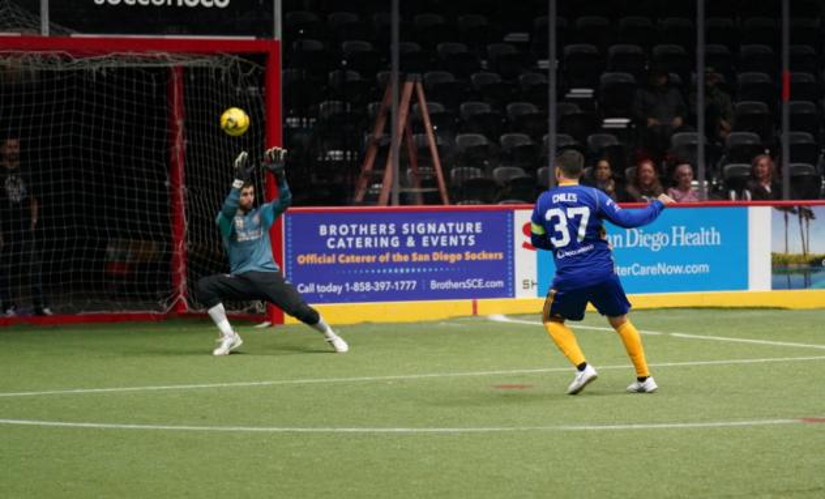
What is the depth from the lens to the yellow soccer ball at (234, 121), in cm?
1513.3
